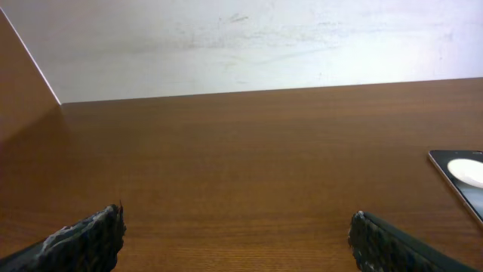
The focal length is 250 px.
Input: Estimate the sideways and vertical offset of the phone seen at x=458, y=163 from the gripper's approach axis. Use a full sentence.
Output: It's 0.300 m to the right and 0.109 m down in the gripper's frame.
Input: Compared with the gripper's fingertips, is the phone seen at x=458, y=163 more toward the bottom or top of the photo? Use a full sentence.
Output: The phone seen at x=458, y=163 is nearer the top of the photo than the gripper's fingertips.
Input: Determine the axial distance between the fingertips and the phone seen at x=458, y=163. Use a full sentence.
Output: Depth-wise, along the approach, the phone seen at x=458, y=163 lies in front of the fingers by 0.215 m.
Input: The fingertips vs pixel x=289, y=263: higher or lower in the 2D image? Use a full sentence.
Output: The fingertips are higher in the 2D image.
